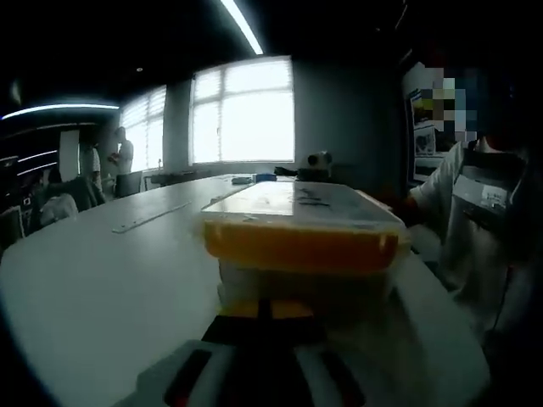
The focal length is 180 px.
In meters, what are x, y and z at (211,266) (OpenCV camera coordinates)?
(-0.075, 0.067, 0.220)

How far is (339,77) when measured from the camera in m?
1.88

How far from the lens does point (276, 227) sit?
9.3 cm

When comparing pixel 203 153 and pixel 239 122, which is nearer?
pixel 239 122

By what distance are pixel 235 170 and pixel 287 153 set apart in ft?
2.74

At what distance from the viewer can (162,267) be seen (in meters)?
0.21

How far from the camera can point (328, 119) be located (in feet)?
7.00

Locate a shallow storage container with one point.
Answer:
(300, 228)

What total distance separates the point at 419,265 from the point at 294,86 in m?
2.76

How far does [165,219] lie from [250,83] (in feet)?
9.22

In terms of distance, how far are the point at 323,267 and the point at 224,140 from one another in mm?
2926

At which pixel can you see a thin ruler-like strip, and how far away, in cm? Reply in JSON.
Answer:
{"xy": [153, 216], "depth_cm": 42.7}

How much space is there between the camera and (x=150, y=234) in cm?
31.1

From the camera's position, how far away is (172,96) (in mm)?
2574

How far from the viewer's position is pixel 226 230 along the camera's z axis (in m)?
0.09

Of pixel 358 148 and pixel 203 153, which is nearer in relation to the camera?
pixel 358 148

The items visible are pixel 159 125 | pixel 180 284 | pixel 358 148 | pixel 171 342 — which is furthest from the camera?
pixel 159 125

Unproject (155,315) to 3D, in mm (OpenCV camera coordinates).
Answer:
(-108, 95, 127)

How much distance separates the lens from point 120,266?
7.50 inches
